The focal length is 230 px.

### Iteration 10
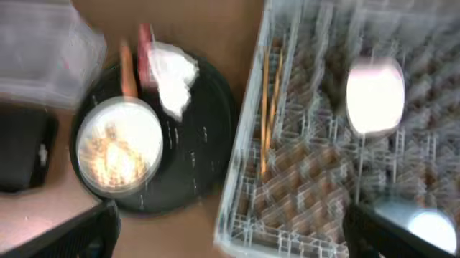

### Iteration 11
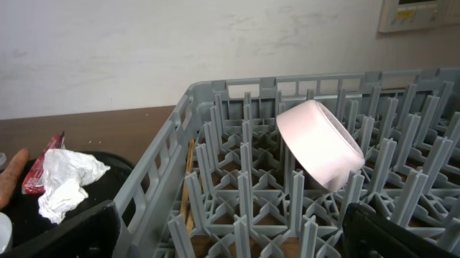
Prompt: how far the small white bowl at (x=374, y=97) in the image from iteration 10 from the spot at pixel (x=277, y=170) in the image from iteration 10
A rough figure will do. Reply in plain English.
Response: About 20 centimetres apart.

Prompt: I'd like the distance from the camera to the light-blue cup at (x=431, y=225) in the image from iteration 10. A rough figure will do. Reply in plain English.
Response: Maybe 32 centimetres.

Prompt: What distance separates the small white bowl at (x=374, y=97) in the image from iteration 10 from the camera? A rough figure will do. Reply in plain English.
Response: Close to 35 centimetres.

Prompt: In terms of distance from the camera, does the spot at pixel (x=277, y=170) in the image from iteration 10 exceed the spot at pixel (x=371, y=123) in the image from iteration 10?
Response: Yes

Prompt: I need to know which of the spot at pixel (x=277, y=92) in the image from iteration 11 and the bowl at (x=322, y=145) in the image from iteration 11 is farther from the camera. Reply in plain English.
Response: The spot at pixel (x=277, y=92) in the image from iteration 11 is the more distant one.

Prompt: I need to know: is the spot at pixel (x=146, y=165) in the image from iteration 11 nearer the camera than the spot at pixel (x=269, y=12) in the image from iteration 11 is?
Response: Yes

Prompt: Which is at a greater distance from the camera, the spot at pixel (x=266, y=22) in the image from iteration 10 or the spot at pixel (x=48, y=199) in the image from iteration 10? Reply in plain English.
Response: The spot at pixel (x=48, y=199) in the image from iteration 10 is farther.

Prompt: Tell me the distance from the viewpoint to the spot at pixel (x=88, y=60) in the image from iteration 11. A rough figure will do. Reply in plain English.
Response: About 59 centimetres.

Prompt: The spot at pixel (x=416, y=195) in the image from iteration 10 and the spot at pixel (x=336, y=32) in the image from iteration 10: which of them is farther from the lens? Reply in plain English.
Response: It's the spot at pixel (x=336, y=32) in the image from iteration 10.

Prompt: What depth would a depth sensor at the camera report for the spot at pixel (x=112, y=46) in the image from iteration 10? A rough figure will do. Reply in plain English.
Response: It's about 57 centimetres away.

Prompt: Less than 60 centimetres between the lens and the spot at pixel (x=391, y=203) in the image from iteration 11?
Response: Yes

